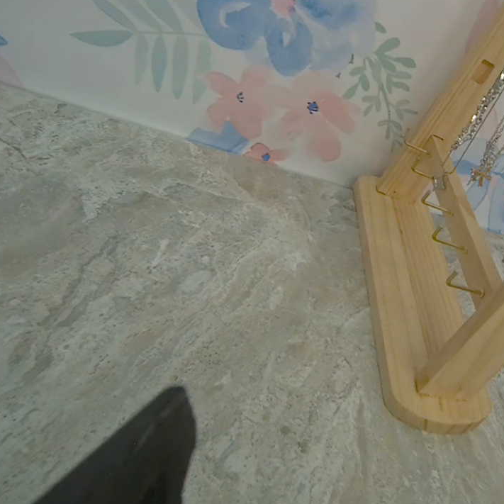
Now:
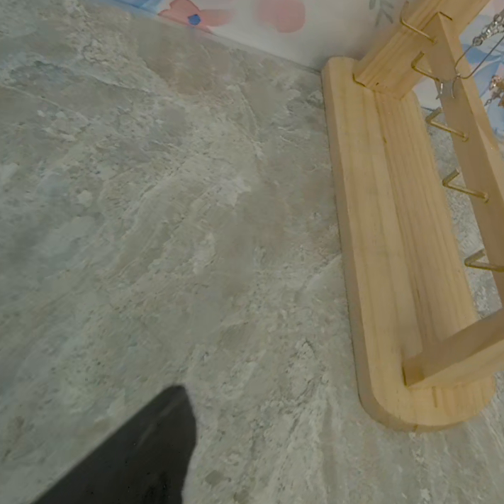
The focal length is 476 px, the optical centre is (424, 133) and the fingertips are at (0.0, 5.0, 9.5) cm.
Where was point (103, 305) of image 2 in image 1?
[217, 321]
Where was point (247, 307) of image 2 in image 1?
[304, 332]
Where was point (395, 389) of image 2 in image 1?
[409, 393]
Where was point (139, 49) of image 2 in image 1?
[234, 175]
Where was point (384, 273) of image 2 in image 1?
[401, 317]
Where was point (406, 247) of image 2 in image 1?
[418, 302]
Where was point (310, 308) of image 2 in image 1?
[347, 339]
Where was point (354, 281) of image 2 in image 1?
[378, 322]
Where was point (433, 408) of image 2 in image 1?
[439, 411]
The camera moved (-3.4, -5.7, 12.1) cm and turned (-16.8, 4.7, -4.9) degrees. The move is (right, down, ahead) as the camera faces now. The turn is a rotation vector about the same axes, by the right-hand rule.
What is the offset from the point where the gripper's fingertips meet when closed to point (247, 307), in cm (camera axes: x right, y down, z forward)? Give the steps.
Match in image 1: (304, 332)
Lens distortion: small
With the camera's turn undone = (304, 332) rotated by (16.8, -4.7, 4.9) degrees = (261, 173)
Shift in y = 173 − 307 = -134 px
Pixels from centre = 173 − 133 = 40 px
Depth = (focal length × move down − pixels from centre × move ahead) / shift = (476 × (-5.7) − 40 × 12.1) / (-134) = (-2713.2 − 484) / (-134) = -3197.2 / (-134) = 23.9 cm
Right of the camera ≈ -8.9 cm
Down from the camera ≈ 8.1 cm
From the fingertips = (right, down, depth) − fingertips = (-8.9, 8.1, 23.9) − (0.0, 5.0, 9.5) = (-8.9, 3.1, 14.4) cm
Would closing now pinch that exact spot? no
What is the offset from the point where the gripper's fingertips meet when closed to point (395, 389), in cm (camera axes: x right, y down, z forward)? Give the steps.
Match in image 1: (409, 393)
Lens distortion: small
With the camera's turn undone = (409, 393) rotated by (16.8, -4.7, 4.9) degrees = (359, 231)
Shift in y = 231 − 389 = -158 px
Pixels from centre = 231 − 133 = 98 px
Depth = (focal length × move down − pixels from centre × move ahead) / shift = (476 × (-5.7) − 98 × 12.1) / (-158) = (-2713.2 − 1185.8) / (-158) = -3899 / (-158) = 24.7 cm
Right of the camera ≈ -1.5 cm
Down from the camera ≈ 12.4 cm
From the fingertips = (right, down, depth) − fingertips = (-1.5, 12.4, 24.7) − (0.0, 5.0, 9.5) = (-1.5, 7.4, 15.2) cm
Would closing now pinch that exact spot? no
